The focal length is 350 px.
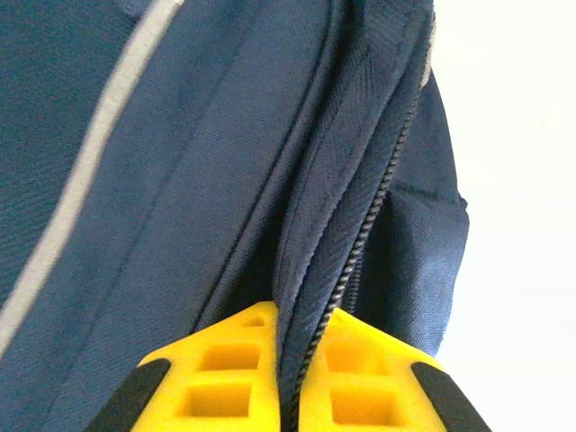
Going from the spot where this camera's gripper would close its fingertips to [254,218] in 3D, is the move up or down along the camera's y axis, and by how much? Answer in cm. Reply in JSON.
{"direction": "up", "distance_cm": 2.8}

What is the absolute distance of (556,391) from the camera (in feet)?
0.59

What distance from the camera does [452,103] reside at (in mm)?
198

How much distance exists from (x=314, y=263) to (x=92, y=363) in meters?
0.09

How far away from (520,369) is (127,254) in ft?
0.65

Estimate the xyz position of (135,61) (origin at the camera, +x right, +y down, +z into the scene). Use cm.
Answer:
(-5.5, -5.5, 12.6)

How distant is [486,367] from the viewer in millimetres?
180

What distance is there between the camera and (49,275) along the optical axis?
120 millimetres

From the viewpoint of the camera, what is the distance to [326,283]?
0.211 ft

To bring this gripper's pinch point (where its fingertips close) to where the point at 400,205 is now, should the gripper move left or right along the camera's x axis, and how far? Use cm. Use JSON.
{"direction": "right", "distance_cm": 4.2}

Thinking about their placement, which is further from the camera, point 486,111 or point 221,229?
point 486,111

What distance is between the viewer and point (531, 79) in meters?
0.20

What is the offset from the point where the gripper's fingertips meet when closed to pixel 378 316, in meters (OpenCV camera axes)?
(0.033, 0.008, 0.036)

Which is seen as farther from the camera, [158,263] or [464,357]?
[464,357]

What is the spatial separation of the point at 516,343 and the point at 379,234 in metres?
0.11

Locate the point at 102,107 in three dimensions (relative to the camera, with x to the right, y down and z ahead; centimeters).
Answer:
(-6.7, -3.9, 12.7)

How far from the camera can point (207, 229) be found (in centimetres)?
11.4

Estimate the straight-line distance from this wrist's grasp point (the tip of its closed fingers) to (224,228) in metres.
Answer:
0.04

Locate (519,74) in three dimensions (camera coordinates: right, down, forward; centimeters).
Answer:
(13.5, -8.1, 20.2)

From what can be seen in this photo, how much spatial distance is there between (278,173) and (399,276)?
0.192 feet

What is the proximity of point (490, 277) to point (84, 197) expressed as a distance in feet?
0.64

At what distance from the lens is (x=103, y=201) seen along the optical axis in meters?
0.12

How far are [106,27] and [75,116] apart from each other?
3.5 cm

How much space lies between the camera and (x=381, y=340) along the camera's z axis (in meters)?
0.07

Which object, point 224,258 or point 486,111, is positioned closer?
point 224,258
